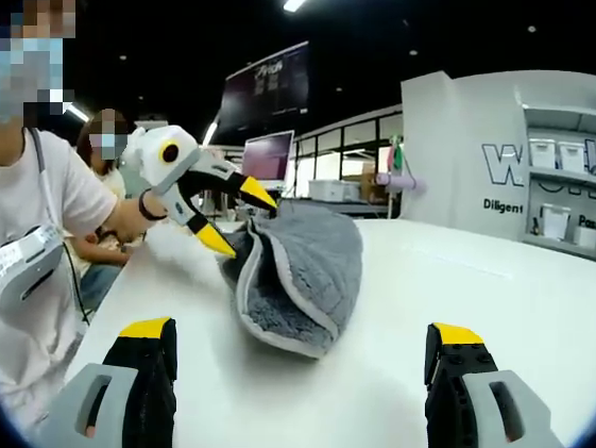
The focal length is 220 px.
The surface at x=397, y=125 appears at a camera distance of 3.5 metres.
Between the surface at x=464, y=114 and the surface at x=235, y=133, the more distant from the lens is the surface at x=464, y=114.
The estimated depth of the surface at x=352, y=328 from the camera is 0.2 metres.
